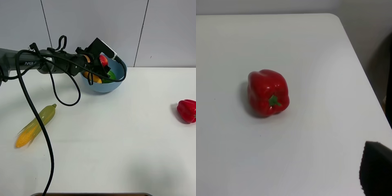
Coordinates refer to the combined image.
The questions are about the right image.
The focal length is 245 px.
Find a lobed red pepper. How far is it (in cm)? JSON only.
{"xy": [268, 98], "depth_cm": 42.0}
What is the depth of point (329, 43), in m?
0.597
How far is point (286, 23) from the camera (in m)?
0.642
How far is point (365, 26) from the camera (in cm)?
77.8
